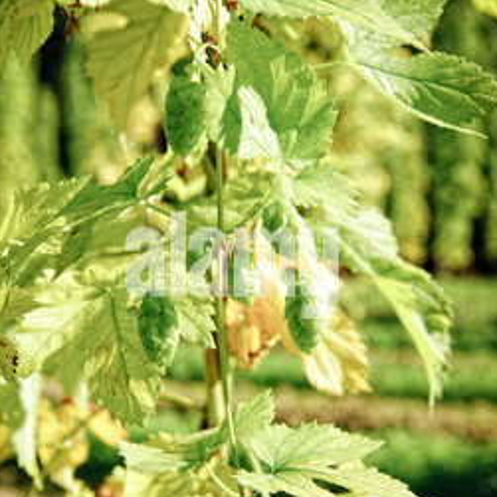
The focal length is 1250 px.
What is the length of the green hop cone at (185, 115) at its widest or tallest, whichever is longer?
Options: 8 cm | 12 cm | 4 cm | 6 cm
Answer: 4 cm
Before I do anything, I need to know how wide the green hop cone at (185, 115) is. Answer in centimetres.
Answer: 2 cm
